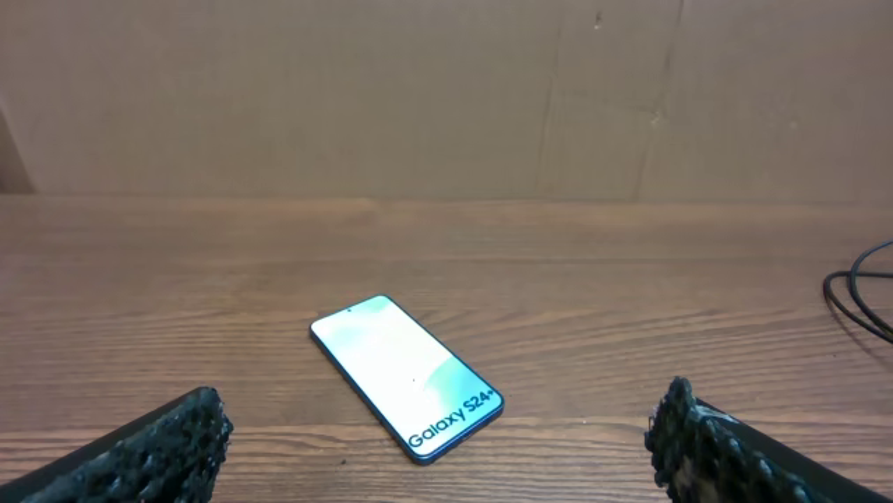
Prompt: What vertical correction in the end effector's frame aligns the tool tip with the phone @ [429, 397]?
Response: Down 15.1 centimeters

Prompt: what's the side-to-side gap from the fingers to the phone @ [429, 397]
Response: Left 1.2 centimeters

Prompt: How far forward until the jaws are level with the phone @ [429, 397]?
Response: 16.2 centimeters

